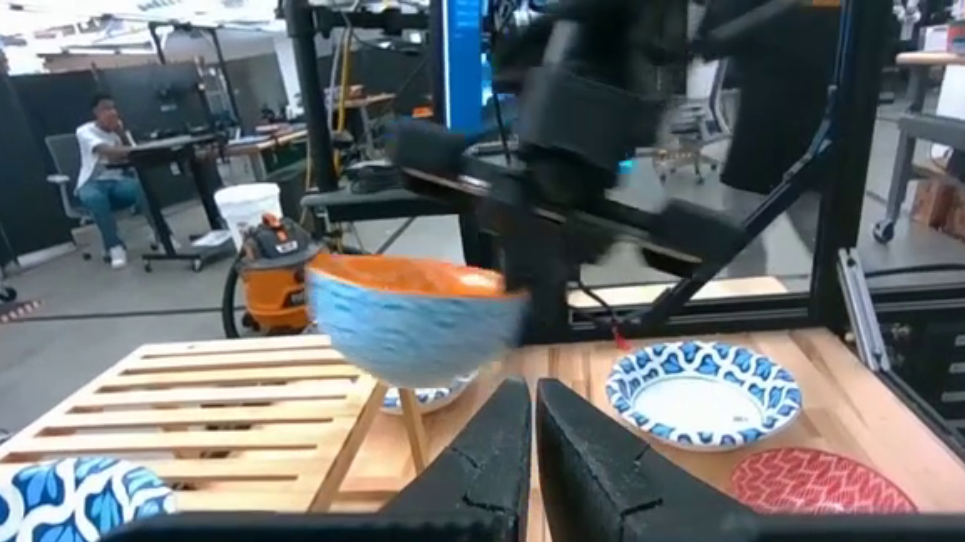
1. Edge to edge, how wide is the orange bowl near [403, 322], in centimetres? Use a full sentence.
Side to side, the width of the orange bowl near [403, 322] is about 10.6 cm.
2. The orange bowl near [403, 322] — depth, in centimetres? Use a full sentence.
The camera is separated from the orange bowl near [403, 322] by 24.8 cm.
